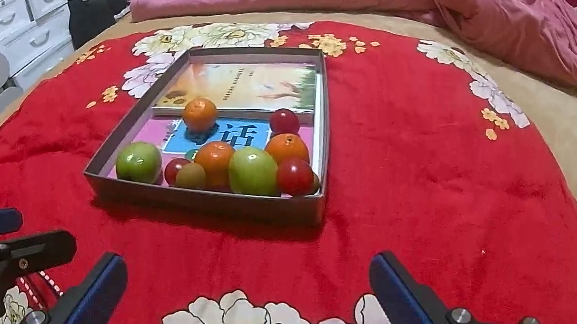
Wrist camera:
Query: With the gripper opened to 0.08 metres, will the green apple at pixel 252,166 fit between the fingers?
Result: yes
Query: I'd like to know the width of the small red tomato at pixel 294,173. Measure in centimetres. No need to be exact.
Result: 3 centimetres
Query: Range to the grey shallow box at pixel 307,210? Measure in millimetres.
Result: 218 millimetres
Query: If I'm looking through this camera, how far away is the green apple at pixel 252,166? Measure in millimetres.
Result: 225 millimetres
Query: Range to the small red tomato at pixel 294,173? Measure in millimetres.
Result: 213 millimetres
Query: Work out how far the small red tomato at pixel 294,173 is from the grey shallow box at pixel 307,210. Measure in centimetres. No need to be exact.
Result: 3 centimetres
